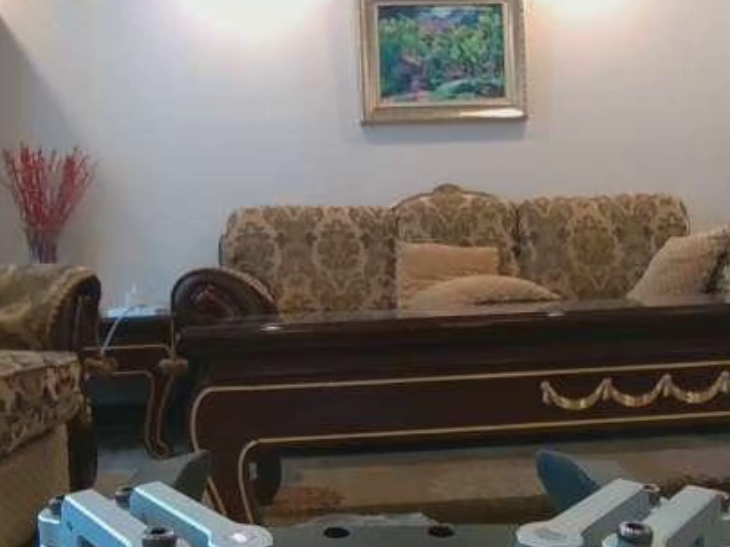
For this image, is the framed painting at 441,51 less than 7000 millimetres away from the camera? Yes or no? yes
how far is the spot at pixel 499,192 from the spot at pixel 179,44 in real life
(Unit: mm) approximately 1700 millimetres
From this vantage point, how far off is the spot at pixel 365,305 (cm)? approximately 306.1 centimetres
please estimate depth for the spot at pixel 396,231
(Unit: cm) approximately 321.5 centimetres
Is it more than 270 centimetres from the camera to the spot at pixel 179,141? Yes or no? yes
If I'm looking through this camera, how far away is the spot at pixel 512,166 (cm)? approximately 355.8 centimetres
